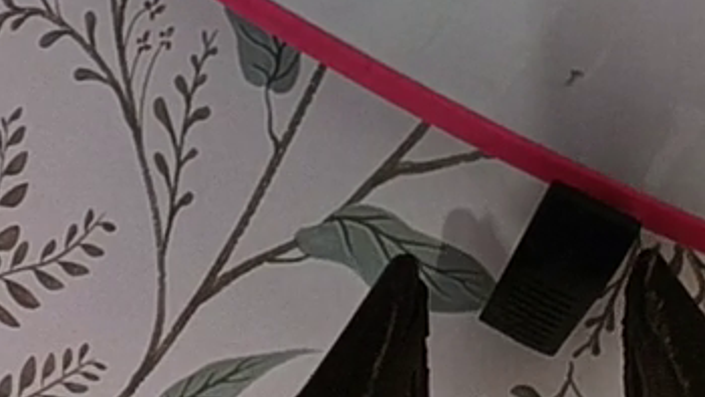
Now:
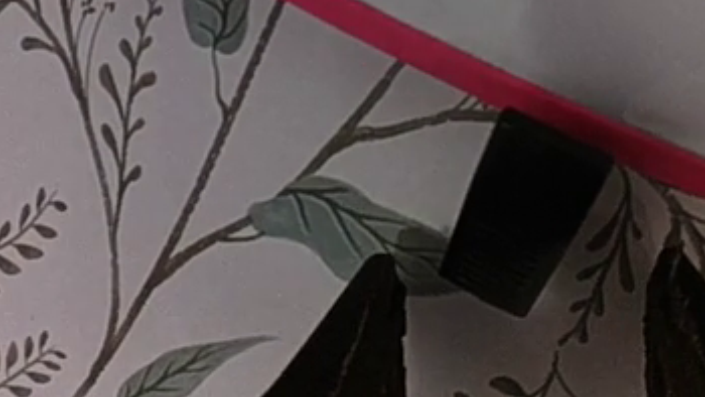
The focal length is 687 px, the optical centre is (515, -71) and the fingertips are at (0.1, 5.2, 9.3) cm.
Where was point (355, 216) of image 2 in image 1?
[396, 241]
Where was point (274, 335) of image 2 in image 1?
[315, 348]
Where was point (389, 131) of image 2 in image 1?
[429, 166]
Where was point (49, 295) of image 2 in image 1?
[92, 310]
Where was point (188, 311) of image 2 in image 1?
[232, 326]
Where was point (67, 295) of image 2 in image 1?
[111, 310]
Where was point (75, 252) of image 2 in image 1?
[121, 270]
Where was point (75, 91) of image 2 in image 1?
[129, 121]
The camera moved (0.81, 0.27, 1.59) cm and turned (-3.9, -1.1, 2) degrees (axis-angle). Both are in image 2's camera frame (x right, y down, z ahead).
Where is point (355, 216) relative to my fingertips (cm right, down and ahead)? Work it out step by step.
Same point in image 1: (396, 241)
Lens distortion: large, but it mostly cancels out here
Corrected for the turn = (396, 241) rotated by (3.9, 1.1, -2) degrees = (422, 189)
Disparity in x = 422 - 355 = 67 px
Pixels from centre = 422 - 515 = -93 px
Depth = (focal length * move right - pixels from centre * move ahead) / disparity = (687 * 0.81 - (-93) * 1.59) / 67 = (556.47 - (-147.87)) / 67 = 704.34 / 67 = 10.5 cm
Right of the camera ~ -2.6 cm
Down from the camera ~ 4.8 cm
From the fingertips = (right, down, depth) - fingertips = (-2.6, 4.8, 10.5) - (0.1, 5.2, 9.3) = (-2.7, -0.4, 1.2) cm
Would the fingertips close on that exact spot? maybe
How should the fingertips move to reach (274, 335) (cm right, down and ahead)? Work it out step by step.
Same point in image 1: (315, 348)
Lens distortion: too large to triangulate
Depth ~ 9.6 cm
Right of the camera ~ -4.0 cm
Down from the camera ~ 6.8 cm
From the fingertips = (right, down, depth) - fingertips = (-4.0, 6.8, 9.6) - (0.1, 5.2, 9.3) = (-4.1, 1.6, 0.3) cm
Would the fingertips close on that exact spot? maybe
